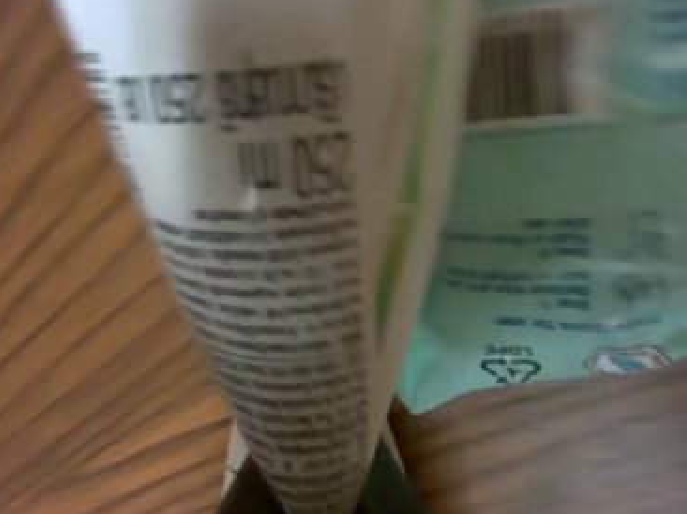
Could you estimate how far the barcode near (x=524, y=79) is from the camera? ~9.9 centimetres.
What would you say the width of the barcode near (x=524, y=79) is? ~1.6 centimetres.
